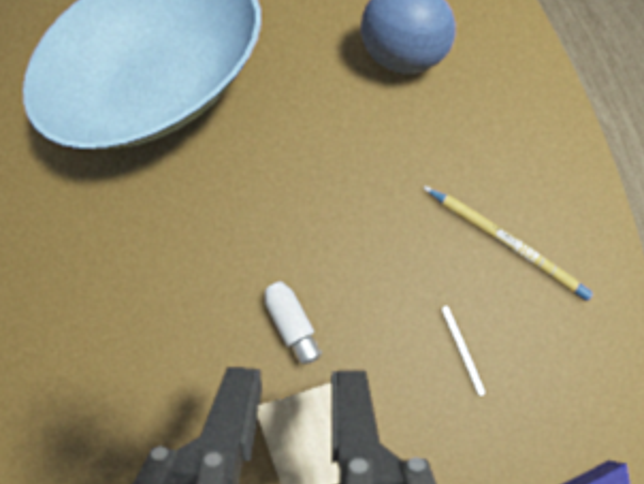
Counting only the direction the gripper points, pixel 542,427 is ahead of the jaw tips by 2.0 in.
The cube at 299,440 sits 2.3 in from the gripper's fingertips.
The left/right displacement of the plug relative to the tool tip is 0.3 in to the left.
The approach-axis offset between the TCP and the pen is 4.8 in.
